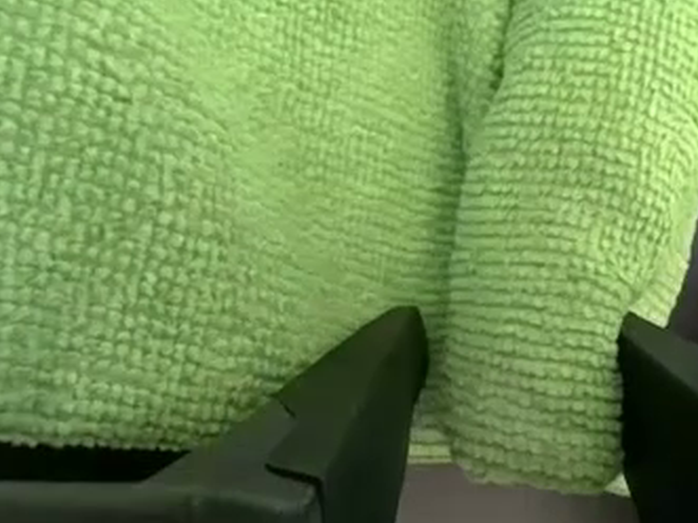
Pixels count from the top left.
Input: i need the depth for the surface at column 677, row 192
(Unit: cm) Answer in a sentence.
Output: The surface at column 677, row 192 appears at a camera distance of 9.5 cm.
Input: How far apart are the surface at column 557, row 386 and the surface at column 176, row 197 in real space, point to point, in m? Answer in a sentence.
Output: Taking depth into account, the surface at column 557, row 386 and the surface at column 176, row 197 are 0.056 m apart.
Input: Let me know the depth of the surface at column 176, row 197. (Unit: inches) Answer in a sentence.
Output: Relative to the camera, the surface at column 176, row 197 sits at a depth of 3.5 in.
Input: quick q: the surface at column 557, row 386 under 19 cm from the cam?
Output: Yes
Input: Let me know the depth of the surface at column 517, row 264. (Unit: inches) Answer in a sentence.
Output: Along the camera's viewing axis, the surface at column 517, row 264 is 3.8 in out.
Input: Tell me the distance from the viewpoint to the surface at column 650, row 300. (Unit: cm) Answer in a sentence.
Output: The surface at column 650, row 300 is at a depth of 9.6 cm.
